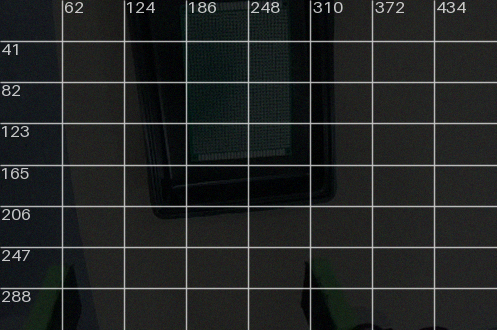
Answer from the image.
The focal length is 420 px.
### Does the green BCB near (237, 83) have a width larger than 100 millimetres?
no

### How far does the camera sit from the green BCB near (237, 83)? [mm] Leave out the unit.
312

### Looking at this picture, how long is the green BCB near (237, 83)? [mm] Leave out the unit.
119

